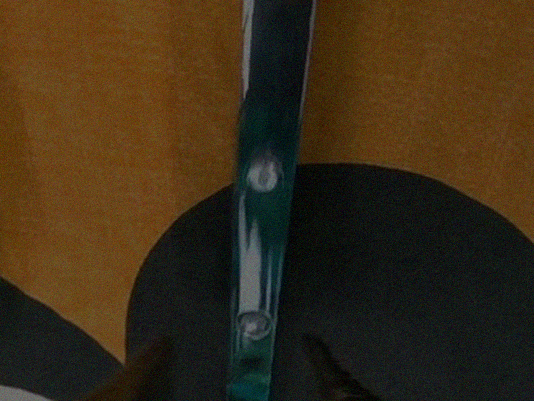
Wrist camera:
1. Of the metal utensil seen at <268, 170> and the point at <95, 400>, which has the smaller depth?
the point at <95, 400>
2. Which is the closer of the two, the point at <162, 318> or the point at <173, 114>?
the point at <173, 114>
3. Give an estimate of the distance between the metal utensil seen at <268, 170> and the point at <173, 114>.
1.0 in
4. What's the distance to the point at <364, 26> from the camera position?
4.7 in
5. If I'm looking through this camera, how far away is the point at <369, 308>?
6.2 in
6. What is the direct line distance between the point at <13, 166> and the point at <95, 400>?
2.7 in
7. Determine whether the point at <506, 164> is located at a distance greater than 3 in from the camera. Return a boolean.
true
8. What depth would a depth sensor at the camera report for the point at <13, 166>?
5.6 in
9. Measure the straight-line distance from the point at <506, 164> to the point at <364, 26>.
1.6 in
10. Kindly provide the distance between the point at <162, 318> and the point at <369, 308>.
2.2 in
